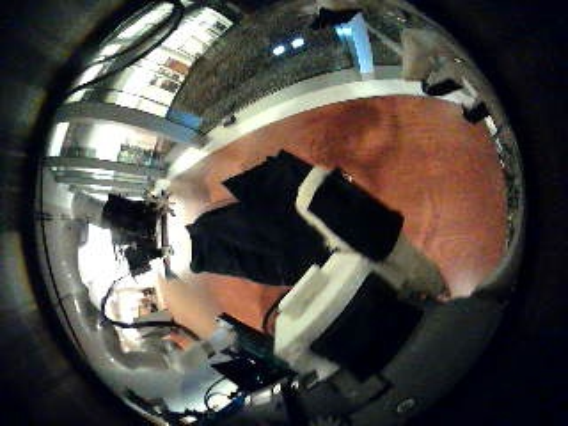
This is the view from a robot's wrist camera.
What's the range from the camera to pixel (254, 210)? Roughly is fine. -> 29 cm
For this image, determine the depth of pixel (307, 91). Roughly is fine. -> 56 cm
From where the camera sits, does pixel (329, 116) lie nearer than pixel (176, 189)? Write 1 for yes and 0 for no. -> 1
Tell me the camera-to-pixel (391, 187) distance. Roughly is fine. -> 19 cm
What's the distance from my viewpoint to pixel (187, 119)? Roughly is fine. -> 88 cm
